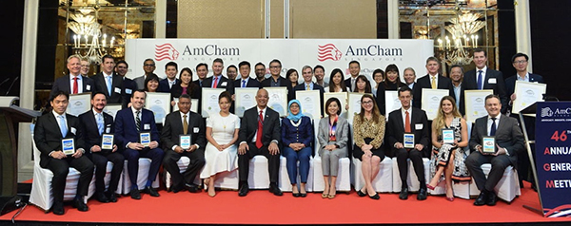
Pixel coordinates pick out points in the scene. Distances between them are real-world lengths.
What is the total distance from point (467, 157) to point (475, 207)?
0.63m

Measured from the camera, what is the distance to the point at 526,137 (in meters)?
3.74

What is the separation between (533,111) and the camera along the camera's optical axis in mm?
3631

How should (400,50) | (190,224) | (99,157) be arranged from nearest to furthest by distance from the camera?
(190,224) → (99,157) → (400,50)

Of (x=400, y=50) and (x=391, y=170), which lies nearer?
(x=391, y=170)

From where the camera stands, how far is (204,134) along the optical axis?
4.95 metres

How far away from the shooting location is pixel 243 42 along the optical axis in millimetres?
6926

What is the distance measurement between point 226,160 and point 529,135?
442 centimetres

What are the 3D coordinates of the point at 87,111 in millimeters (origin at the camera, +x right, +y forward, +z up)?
(-2538, 4500, 18)

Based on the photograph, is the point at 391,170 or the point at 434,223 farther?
the point at 391,170

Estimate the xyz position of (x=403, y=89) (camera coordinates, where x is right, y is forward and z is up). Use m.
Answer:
(1.55, 4.64, 0.31)

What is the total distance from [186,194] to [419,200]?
2858 millimetres

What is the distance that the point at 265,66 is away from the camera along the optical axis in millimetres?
6938

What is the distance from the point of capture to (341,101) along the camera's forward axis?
5.36 m

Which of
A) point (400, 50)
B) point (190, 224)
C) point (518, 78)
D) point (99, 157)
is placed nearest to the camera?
point (190, 224)

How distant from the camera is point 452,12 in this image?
7.82m

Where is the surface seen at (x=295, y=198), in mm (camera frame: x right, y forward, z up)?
(120, 4234, -1037)

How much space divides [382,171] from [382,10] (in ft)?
15.4

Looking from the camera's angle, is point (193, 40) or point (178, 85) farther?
point (193, 40)

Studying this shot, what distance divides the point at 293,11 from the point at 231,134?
13.5 feet

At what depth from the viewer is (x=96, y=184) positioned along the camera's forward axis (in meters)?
4.01

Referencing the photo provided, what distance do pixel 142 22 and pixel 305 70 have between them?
13.9ft

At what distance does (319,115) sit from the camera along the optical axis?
212 inches
